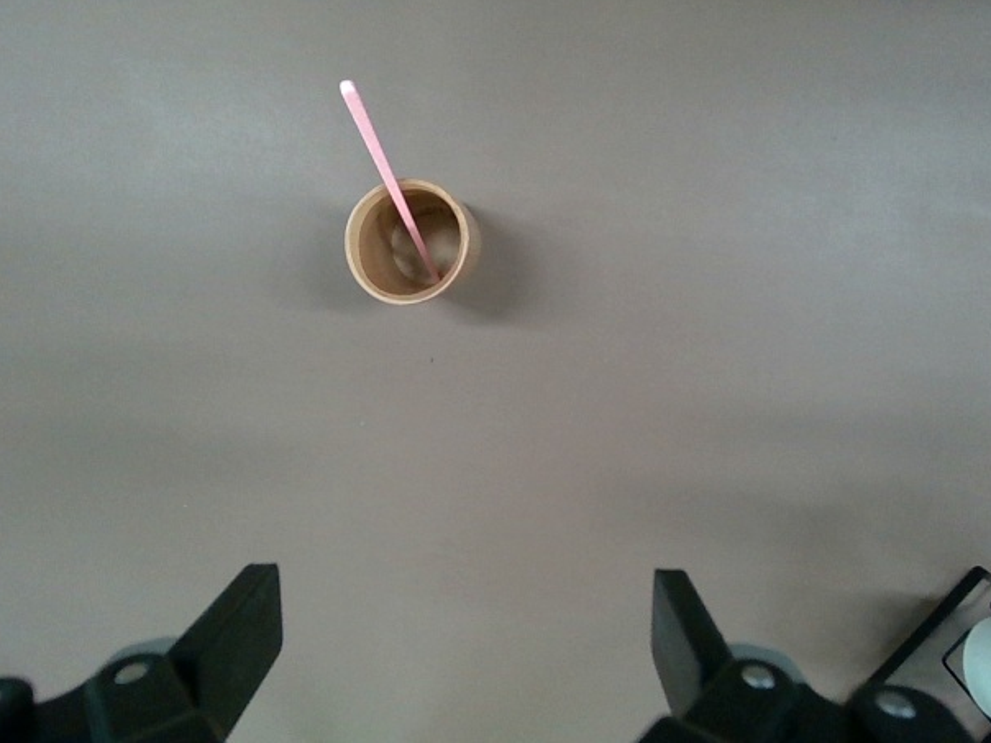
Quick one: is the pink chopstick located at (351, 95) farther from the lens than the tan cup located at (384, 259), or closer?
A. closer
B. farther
A
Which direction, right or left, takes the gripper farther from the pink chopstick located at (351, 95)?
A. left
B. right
B
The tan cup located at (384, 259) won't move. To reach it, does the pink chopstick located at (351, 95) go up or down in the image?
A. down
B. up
A
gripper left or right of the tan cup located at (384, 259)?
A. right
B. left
A
